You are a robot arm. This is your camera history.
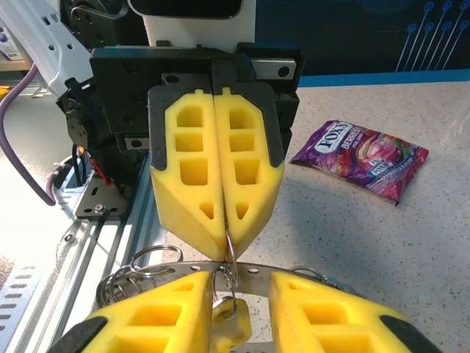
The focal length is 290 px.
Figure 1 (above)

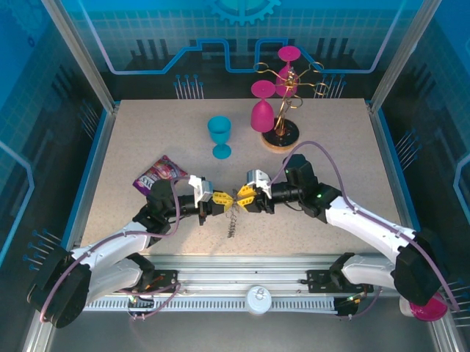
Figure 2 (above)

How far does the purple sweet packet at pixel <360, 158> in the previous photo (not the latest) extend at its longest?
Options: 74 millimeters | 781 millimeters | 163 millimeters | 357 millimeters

163 millimeters

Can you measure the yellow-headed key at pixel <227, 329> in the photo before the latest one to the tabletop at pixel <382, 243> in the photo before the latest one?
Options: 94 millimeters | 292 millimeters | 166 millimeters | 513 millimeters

292 millimeters

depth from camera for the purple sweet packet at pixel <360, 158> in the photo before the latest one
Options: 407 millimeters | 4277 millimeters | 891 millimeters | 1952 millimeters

407 millimeters

